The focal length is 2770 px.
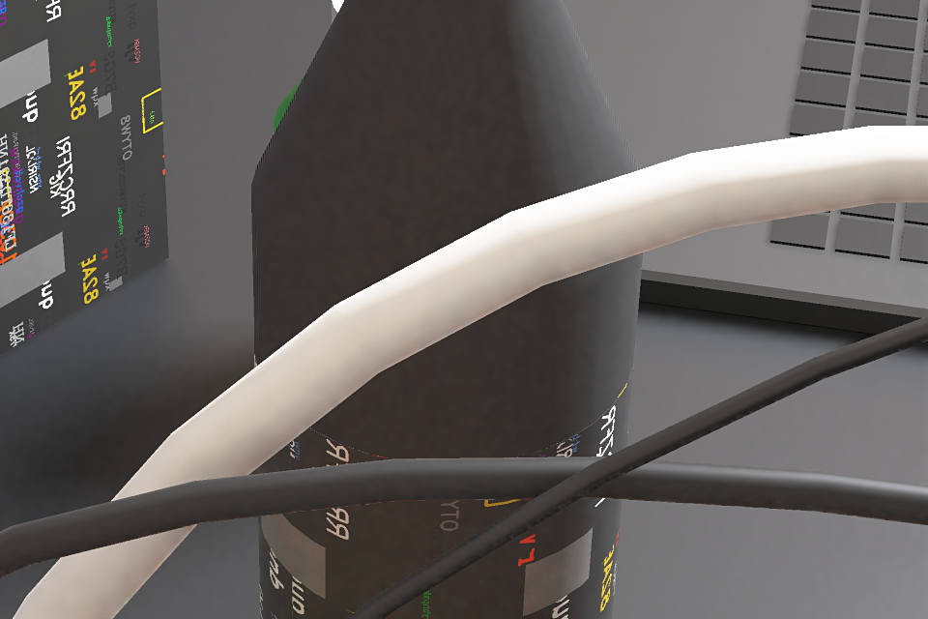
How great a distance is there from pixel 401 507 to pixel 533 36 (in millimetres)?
97

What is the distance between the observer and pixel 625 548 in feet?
2.383

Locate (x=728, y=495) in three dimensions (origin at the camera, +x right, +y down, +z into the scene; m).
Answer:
(0.035, 0.025, 0.370)

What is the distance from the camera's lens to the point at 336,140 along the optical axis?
1.647 feet

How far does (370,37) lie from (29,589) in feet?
0.860

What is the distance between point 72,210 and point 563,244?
41.9cm

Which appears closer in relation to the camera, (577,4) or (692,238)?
(692,238)

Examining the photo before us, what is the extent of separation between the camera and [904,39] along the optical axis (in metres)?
0.901

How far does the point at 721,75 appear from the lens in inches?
34.75

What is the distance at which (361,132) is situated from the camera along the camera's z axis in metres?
0.498

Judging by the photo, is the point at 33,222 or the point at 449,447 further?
the point at 33,222

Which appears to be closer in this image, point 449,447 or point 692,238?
point 449,447

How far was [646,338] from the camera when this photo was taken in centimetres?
79.6

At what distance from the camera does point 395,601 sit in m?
0.361

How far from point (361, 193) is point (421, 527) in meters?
0.072

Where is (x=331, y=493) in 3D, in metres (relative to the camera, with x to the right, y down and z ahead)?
(-0.017, 0.024, 0.358)

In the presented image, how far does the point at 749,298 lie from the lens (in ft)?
2.618

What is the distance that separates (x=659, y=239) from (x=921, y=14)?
556 mm

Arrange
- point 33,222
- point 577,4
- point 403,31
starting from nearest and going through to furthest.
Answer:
point 403,31, point 33,222, point 577,4

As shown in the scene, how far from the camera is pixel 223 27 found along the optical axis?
91.9 centimetres

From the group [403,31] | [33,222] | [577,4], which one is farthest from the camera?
[577,4]

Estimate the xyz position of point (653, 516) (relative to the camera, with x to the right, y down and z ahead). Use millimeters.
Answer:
(50, 55, 736)

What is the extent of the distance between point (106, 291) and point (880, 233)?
227 mm
